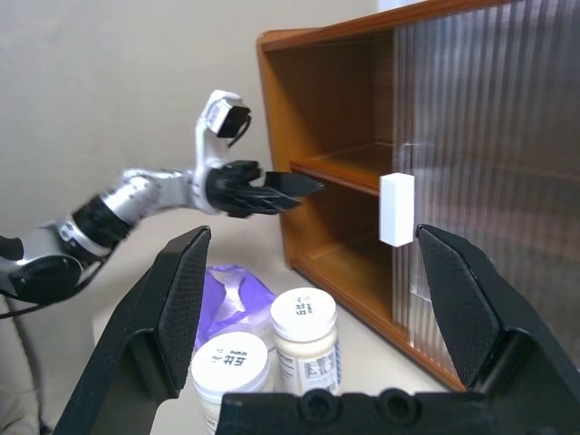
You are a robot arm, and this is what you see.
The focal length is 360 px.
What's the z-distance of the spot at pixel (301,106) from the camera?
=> about 17.4 in
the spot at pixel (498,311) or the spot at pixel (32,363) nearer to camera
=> the spot at pixel (498,311)
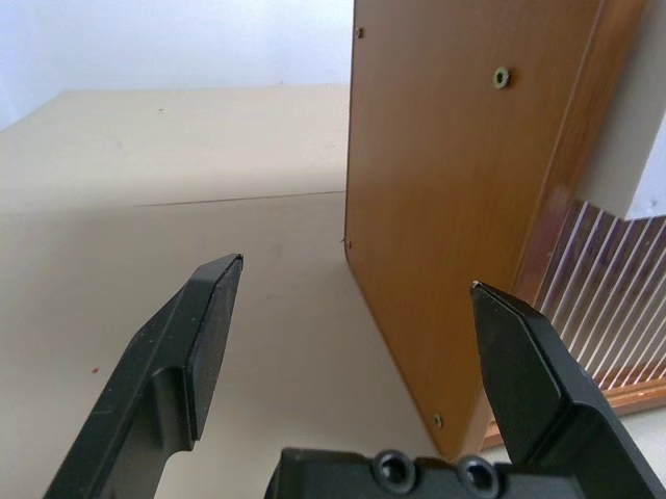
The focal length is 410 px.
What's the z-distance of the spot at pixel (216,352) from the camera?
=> about 3.4 in
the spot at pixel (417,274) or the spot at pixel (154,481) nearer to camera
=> the spot at pixel (154,481)
